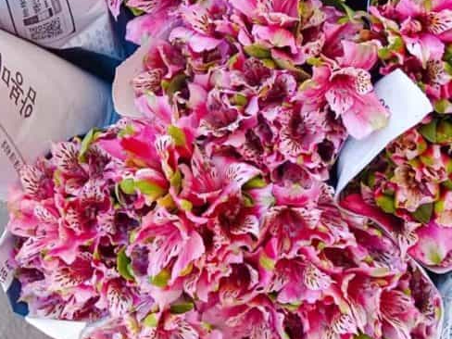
What's the overall length of the pink alstroemeria flower near x=348, y=90?
[A] 63 millimetres
[B] 37 millimetres
=> [A]
